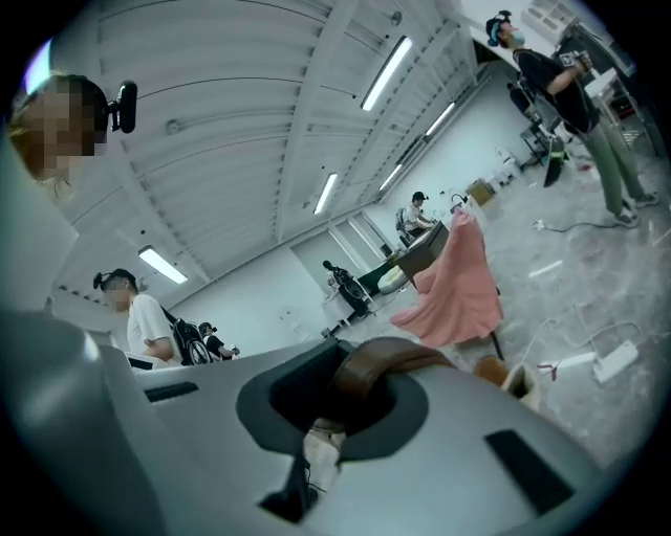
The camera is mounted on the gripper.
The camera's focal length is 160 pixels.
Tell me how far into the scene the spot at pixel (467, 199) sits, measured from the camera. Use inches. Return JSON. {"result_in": 102.5}
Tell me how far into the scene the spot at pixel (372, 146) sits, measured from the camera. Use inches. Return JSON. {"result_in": 111.5}
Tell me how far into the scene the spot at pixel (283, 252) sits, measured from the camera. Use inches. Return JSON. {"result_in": 160.4}
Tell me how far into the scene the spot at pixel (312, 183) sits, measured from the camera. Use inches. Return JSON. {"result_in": 121.7}
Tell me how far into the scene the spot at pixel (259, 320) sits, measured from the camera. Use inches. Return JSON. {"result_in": 124.9}
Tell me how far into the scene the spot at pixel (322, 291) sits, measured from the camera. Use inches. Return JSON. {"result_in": 158.6}
